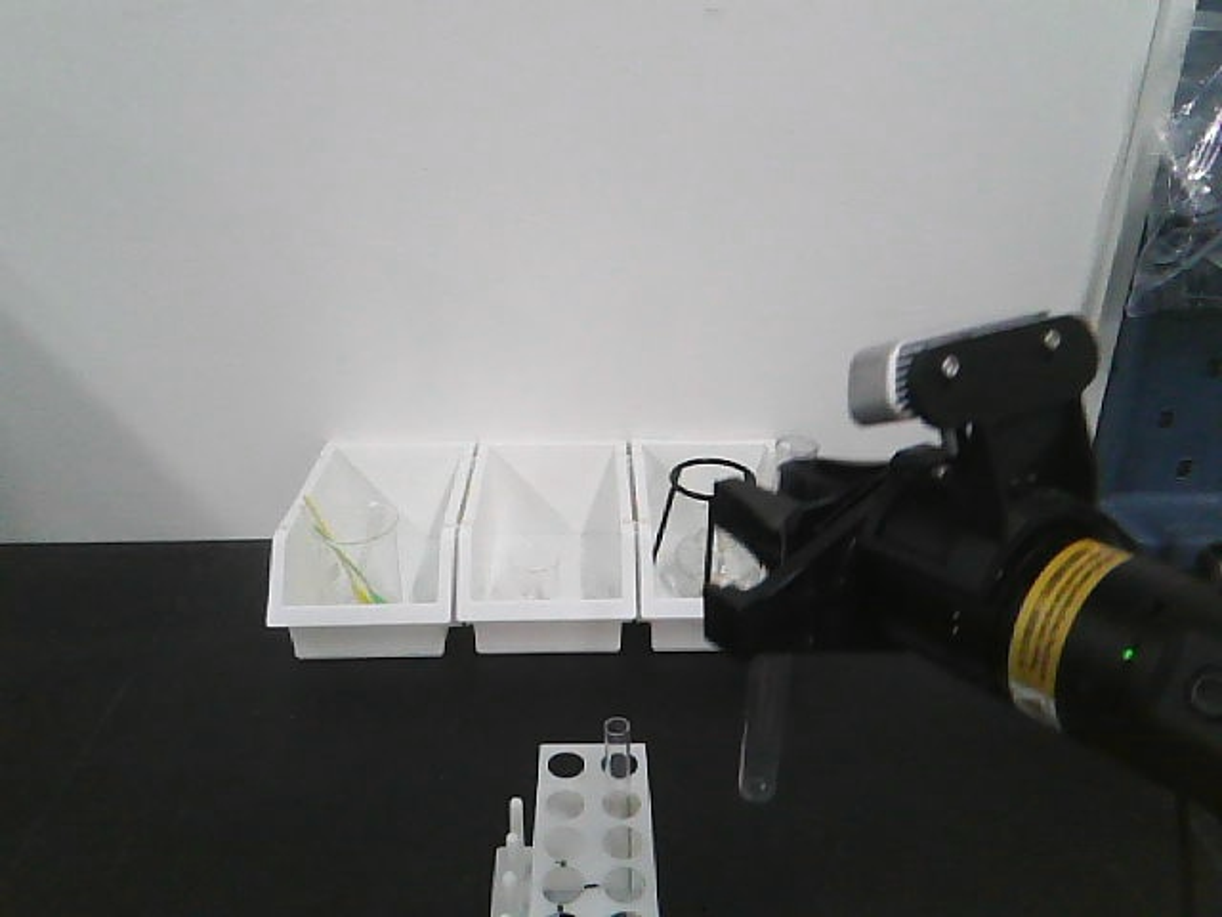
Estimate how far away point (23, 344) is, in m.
0.927
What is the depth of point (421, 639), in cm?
82.5
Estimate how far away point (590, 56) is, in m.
0.836
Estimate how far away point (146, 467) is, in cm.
99.5
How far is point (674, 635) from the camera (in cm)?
83.3
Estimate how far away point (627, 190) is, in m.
0.887
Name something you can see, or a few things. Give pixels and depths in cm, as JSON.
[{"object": "plastic bag of black pegs", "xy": [1177, 268], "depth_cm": 82.8}, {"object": "yellow green stirring rod", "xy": [367, 593], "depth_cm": 90.0}, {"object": "small clear glass beaker", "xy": [533, 583], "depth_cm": 92.3}]
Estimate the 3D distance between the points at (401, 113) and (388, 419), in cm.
30.0
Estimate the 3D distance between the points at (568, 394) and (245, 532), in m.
0.388
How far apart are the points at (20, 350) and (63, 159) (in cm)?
20.0
